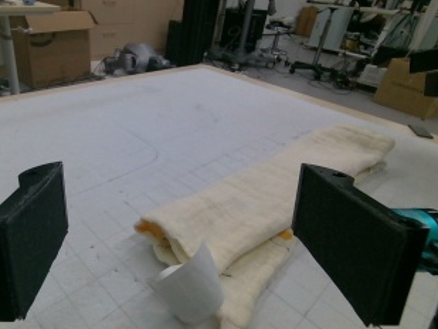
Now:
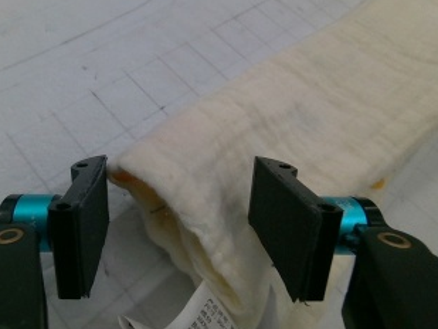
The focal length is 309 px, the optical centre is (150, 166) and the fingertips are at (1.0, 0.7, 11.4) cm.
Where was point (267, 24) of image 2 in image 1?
[222, 168]
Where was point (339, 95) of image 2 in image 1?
[257, 193]
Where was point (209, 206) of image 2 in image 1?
[183, 230]
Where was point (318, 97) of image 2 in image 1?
[245, 194]
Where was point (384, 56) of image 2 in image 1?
[283, 175]
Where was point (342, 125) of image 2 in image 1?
[258, 205]
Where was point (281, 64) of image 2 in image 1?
[225, 182]
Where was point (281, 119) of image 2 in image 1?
[224, 204]
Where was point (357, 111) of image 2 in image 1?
[267, 199]
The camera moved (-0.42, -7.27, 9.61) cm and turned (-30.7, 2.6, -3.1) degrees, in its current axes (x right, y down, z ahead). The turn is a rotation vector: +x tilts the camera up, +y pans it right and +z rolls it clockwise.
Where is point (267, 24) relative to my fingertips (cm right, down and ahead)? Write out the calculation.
Match in image 1: (222, 168)
Lens distortion: small
Without the rotation = (222, 168) rotated by (30.7, -2.6, 3.1) degrees = (222, -9)
Disparity in x = 222 - 267 = -45 px
Pixels from centre = 222 - 150 = 72 px
Depth = (focal length * move right - pixels from centre * move ahead) / disparity = (309 * (-0.42) - 72 * 9.61) / (-45) = (-129.78 - 691.92) / (-45) = -821.7 / (-45) = 18.3 cm
Right of the camera = (x - centre x) * depth / focal length = (267 - 150) * 18.3 / 309 = 6.9 cm
Down from the camera = (y - centre y) * depth / focal length = (24 - 166) * 18.3 / 309 = -8.4 cm
Offset = (right, down, depth) - fingertips = (6.9, -8.4, 18.3) - (1.0, 0.7, 11.4) = (5.9, -9.1, 6.9) cm
Would the fingertips close on that exact spot? no
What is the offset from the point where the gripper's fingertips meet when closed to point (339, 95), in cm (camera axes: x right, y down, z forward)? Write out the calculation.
Match in image 1: (257, 193)
Lens distortion: small
Without the rotation = (257, 193) rotated by (30.7, -2.6, 3.1) degrees = (254, 25)
Disparity in x = 254 - 339 = -85 px
Pixels from centre = 254 - 150 = 104 px
Depth = (focal length * move right - pixels from centre * move ahead) / disparity = (309 * (-0.42) - 104 * 9.61) / (-85) = (-129.78 - 999.44) / (-85) = -1129.22 / (-85) = 13.3 cm
Right of the camera = (x - centre x) * depth / focal length = (339 - 150) * 13.3 / 309 = 8.1 cm
Down from the camera = (y - centre y) * depth / focal length = (95 - 166) * 13.3 / 309 = -3.1 cm
Offset = (right, down, depth) - fingertips = (8.1, -3.1, 13.3) - (1.0, 0.7, 11.4) = (7.1, -3.8, 1.9) cm
Would the fingertips close on that exact spot? no
